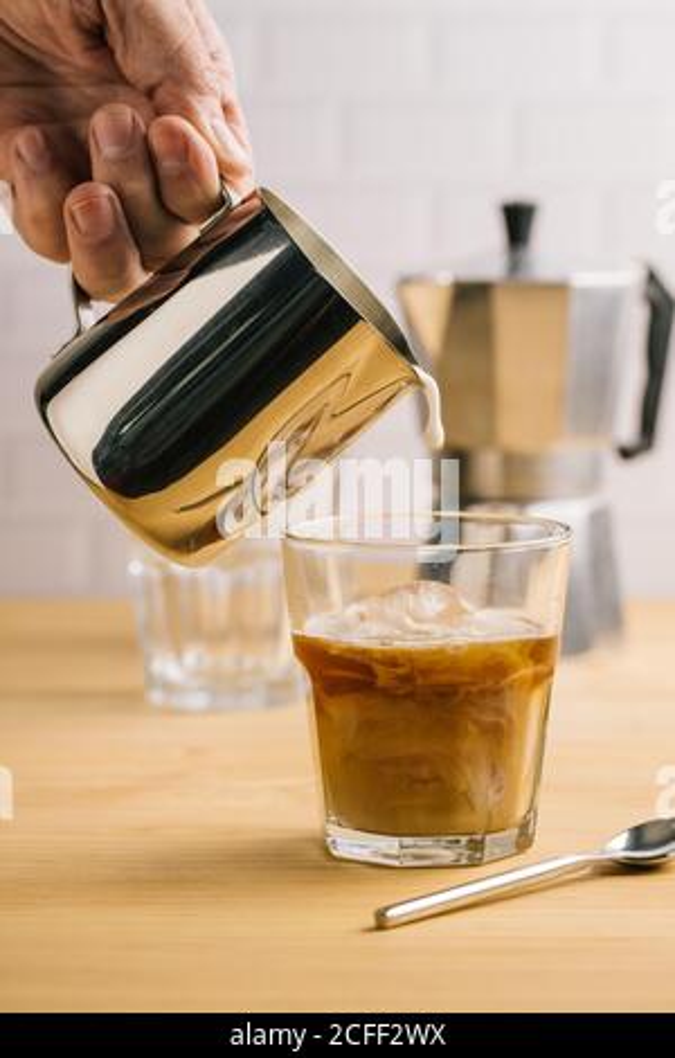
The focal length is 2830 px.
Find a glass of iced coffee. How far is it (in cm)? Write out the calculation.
Pixel: (430, 676)
Edge pixels: (426, 514), (426, 865)
Apparent size = 865 − 514 = 351 px
Real size ≈ 9.7 cm
Distance = focal length × real size / apparent size = 2830 × 9.7 / 351 = 78.2 cm
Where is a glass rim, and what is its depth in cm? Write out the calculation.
Pixel: (487, 518)
Edge pixels: (284, 534), (570, 532)
Apparent size = √((570 − 284)² + (534 − 532)²) = 286 px
Real size ≈ 8.1 cm
Distance = focal length × real size / apparent size = 2830 × 8.1 / 286 = 80.2 cm
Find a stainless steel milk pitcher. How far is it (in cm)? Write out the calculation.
Pixel: (221, 377)
Edge pixels: (91, 485), (352, 273)
Apparent size = √((352 − 91)² + (485 − 273)²) = 336 px
Real size ≈ 9.4 cm
Distance = focal length × real size / apparent size = 2830 × 9.4 / 336 = 79.2 cm
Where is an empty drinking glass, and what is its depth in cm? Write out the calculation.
Pixel: (217, 631)
Edge pixels: (149, 552), (268, 705)
Apparent size = √((268 − 149)² + (705 − 552)²) = 194 px
Real size ≈ 7.1 cm
Distance = focal length × real size / apparent size = 2830 × 7.1 / 194 = 103.6 cm
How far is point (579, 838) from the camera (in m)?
0.806
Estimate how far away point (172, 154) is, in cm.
87.0
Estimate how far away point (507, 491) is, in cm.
115.7
